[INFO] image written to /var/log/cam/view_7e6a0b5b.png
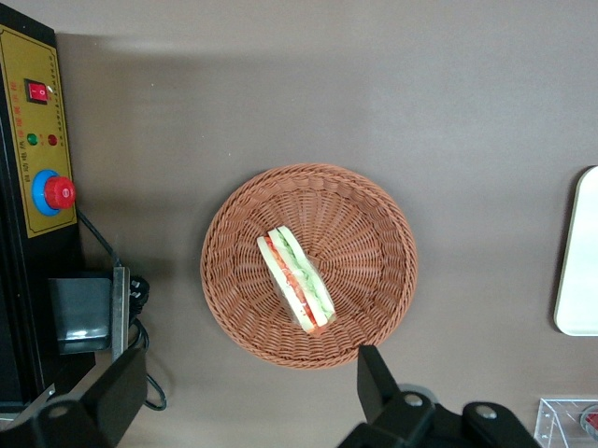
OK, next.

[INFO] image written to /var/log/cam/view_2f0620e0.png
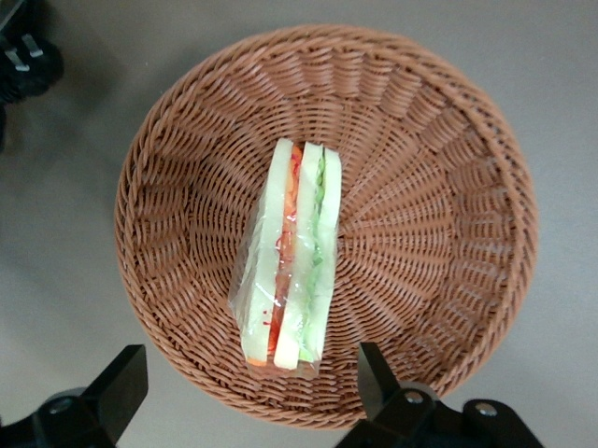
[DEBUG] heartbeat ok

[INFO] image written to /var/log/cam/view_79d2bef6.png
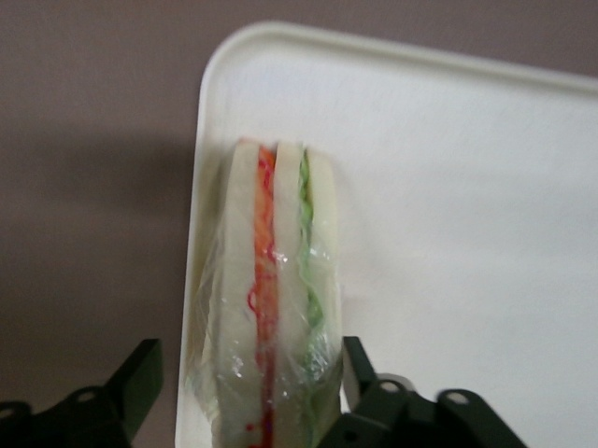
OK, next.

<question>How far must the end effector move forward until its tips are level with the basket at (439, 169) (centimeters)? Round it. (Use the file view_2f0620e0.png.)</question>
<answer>12 cm</answer>
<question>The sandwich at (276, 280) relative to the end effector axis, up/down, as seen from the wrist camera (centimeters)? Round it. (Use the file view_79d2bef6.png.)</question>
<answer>up 4 cm</answer>
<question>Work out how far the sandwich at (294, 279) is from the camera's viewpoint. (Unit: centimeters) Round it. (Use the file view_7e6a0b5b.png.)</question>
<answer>46 cm</answer>
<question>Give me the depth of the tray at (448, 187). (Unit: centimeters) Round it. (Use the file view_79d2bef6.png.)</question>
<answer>19 cm</answer>
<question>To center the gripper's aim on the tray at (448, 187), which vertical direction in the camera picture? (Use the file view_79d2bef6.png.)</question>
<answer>up</answer>
